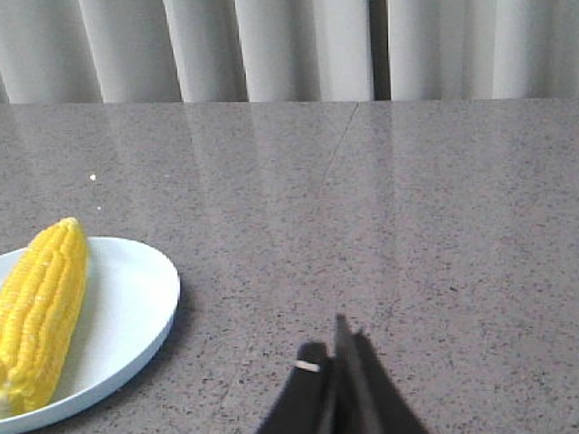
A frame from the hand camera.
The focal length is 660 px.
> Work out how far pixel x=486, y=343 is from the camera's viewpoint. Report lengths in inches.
15.3in
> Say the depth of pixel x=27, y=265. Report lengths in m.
0.431m
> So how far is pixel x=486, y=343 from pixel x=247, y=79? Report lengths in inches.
20.2in
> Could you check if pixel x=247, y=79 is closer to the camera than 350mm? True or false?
False
